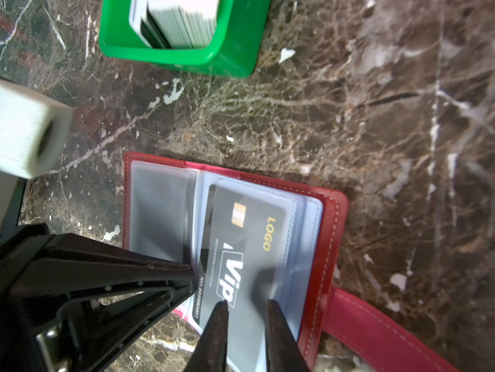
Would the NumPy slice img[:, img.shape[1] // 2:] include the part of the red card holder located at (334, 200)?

yes

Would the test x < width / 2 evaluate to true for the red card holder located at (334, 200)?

no

